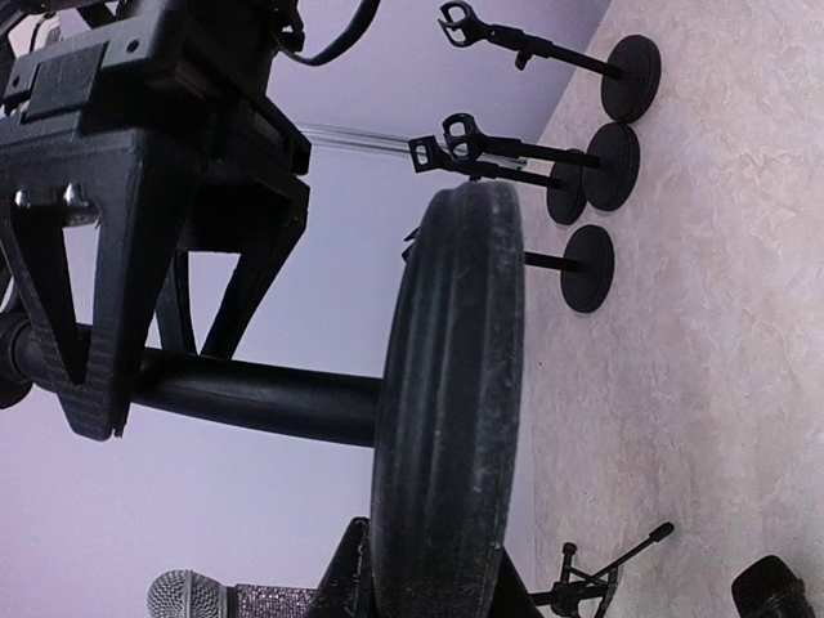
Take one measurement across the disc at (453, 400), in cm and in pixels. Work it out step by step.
True span ≈ 1.8 cm
Opposite edges: (381, 395), (517, 405)
Span in pixels = √((517 - 381)² + (405 - 395)²) = 136 px
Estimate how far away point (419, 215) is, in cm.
81.6
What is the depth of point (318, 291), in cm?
71.0
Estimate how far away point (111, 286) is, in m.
0.084
